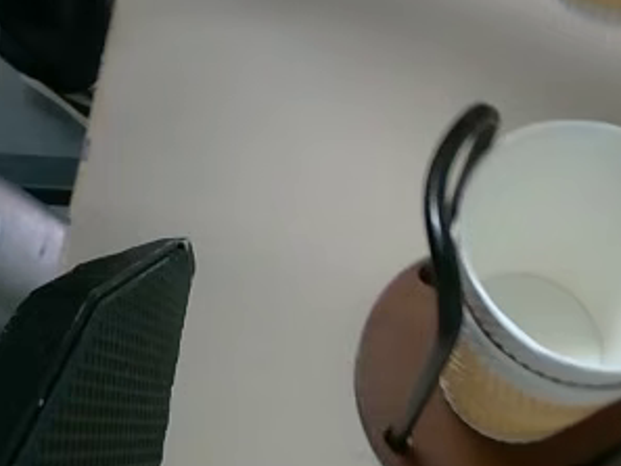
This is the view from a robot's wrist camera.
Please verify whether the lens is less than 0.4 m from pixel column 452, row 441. yep
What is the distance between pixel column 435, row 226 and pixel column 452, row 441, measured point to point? 0.120 m
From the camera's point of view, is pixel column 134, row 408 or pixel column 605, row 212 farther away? pixel column 605, row 212
